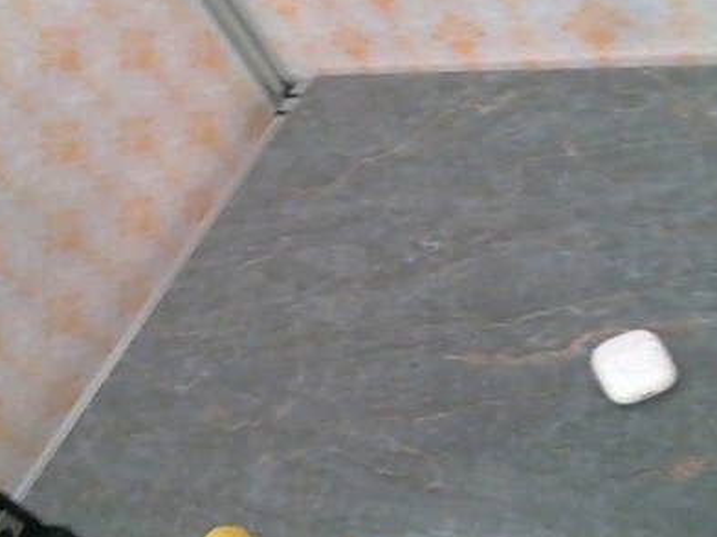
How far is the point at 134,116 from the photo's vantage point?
0.82 m

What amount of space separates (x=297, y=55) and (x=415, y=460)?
0.58m

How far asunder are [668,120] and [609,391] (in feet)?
0.83

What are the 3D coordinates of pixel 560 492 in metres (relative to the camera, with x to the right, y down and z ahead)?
(0.127, 0.142, 0.453)

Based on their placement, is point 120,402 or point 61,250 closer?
point 120,402

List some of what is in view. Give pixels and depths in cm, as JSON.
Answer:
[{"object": "white rounded case", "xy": [633, 367], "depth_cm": 46.3}]

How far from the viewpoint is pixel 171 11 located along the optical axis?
0.83m

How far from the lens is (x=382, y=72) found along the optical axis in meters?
0.83

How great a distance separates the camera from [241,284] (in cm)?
72.2

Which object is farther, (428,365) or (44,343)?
(44,343)

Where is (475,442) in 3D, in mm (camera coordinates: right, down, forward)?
(81, 122, 500)

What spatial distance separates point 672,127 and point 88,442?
59.7 centimetres

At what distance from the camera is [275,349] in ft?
2.12

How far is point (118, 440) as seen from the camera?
66.7 cm

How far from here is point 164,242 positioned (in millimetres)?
873

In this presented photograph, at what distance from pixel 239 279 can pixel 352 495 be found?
0.29 metres

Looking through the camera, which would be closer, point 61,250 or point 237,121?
point 61,250

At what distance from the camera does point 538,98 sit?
0.69m
